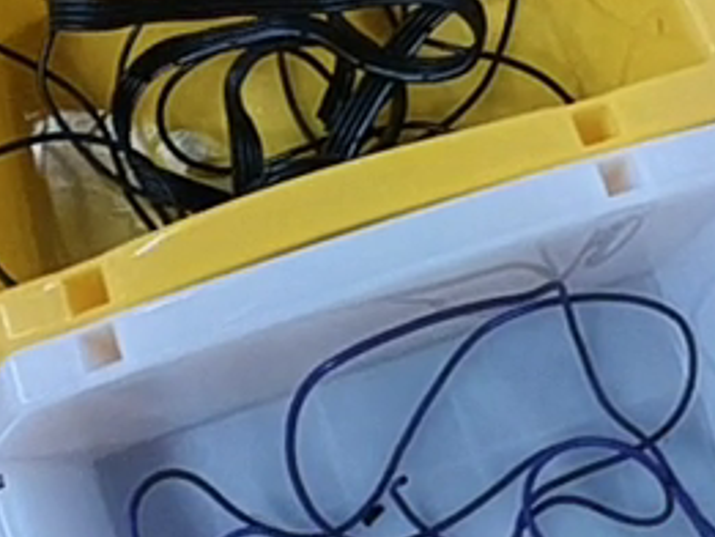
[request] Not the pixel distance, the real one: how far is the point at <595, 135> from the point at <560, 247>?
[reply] 2.1 centimeters
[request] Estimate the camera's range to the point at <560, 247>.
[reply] 15.9 centimeters
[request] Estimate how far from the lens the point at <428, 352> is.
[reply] 21.8 centimeters
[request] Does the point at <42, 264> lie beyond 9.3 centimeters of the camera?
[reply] yes
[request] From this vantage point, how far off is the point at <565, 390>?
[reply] 21.4 centimeters
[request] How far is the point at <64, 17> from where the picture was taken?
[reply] 18.6 centimeters
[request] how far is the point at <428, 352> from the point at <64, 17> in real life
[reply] 11.1 centimeters
